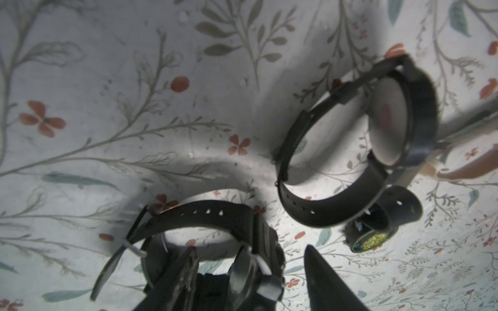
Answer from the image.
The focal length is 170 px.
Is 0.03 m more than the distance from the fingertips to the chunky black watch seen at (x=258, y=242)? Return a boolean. True
